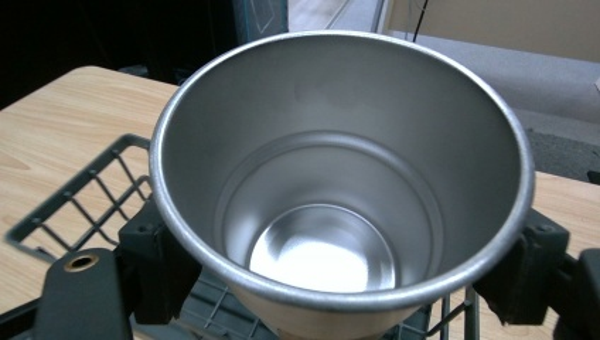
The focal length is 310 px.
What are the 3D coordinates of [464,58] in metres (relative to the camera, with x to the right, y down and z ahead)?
(1.020, -0.683, 1.885)

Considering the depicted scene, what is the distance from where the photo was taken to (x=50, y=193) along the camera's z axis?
30.7 centimetres

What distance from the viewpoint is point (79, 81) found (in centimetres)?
44.4

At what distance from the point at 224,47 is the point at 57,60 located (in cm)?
58.3

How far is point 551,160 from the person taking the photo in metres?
1.308

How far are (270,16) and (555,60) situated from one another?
68.68 inches

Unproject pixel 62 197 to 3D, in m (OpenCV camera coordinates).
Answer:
(-0.138, 0.016, 0.178)

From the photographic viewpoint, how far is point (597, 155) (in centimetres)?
132.6

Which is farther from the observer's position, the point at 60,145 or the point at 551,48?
the point at 551,48

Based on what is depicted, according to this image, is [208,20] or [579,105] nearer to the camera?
[208,20]

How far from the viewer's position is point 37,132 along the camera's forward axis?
368 mm

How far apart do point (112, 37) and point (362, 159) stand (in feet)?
4.721

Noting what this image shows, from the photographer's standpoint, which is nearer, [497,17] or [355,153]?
[355,153]

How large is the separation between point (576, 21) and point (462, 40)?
34.5 cm

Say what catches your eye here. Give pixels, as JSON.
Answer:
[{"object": "wire basket", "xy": [78, 206]}, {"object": "shiny metal cup", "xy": [340, 184]}]

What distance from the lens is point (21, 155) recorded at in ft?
1.124

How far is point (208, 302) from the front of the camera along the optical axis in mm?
212

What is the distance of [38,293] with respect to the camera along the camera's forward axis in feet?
0.781
